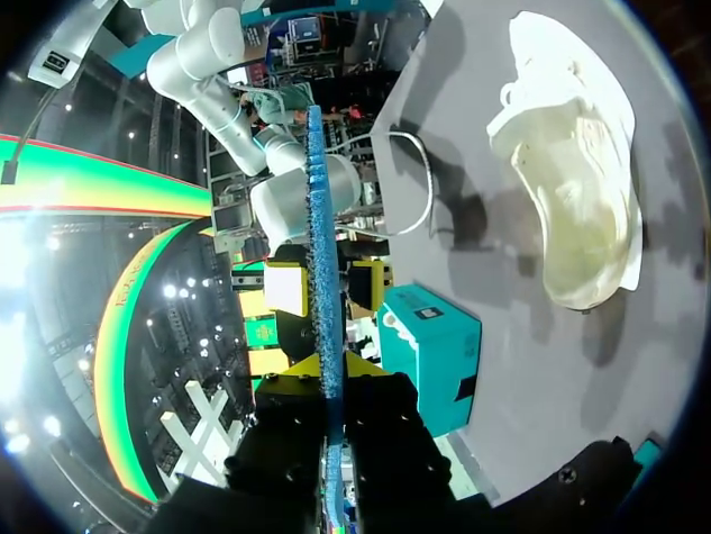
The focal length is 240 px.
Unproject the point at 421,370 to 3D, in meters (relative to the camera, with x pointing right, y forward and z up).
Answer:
(0.124, 0.400, -0.191)

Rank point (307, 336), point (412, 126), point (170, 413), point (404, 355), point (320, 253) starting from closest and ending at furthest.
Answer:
1. point (320, 253)
2. point (307, 336)
3. point (412, 126)
4. point (404, 355)
5. point (170, 413)

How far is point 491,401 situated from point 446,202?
1.402 feet

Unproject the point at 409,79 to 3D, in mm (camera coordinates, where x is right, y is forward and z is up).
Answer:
(140, 446, 467)

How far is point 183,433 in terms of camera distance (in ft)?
10.255

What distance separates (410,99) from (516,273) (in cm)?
48.1

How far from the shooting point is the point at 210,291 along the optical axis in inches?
236.79

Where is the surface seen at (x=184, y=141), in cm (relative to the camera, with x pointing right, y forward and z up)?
(-453.5, 446.9, 338.2)

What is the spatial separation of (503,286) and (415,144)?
413mm

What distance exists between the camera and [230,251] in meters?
6.314

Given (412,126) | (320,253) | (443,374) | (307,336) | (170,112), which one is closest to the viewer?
(320,253)

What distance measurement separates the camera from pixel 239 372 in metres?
6.643

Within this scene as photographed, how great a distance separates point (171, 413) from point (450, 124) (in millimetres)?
6017

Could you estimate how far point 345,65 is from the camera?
2.072 m

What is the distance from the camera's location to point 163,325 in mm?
4072

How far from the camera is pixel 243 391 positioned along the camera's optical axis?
6559 mm

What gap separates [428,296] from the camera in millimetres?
610

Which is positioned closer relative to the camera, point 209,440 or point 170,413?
point 170,413

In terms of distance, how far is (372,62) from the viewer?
206.8 centimetres

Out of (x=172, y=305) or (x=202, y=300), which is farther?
(x=202, y=300)

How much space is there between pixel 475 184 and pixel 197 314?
6.902m

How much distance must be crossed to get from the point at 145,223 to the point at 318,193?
20.103 ft
